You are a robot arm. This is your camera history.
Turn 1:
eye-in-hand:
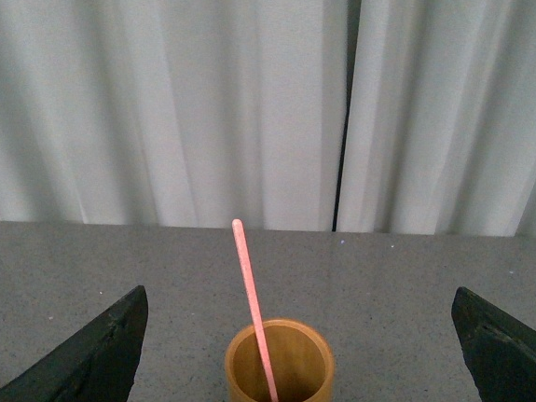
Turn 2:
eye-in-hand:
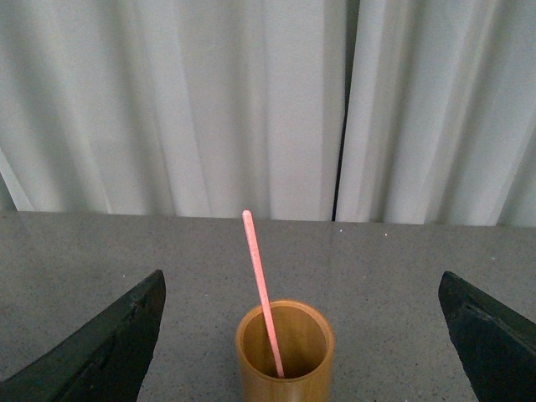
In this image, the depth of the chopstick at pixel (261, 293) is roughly 29.5 cm.
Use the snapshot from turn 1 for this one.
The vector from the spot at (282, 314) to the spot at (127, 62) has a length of 43.6 cm.
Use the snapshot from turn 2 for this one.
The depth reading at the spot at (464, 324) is 8.8 cm.
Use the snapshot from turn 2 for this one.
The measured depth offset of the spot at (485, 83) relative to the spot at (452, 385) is 18.0 cm.
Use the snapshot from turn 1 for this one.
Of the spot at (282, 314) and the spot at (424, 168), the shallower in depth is the spot at (282, 314).
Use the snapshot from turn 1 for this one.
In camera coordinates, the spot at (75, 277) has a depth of 55.0 cm.
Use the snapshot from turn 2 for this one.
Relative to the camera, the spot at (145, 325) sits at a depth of 8.6 cm.
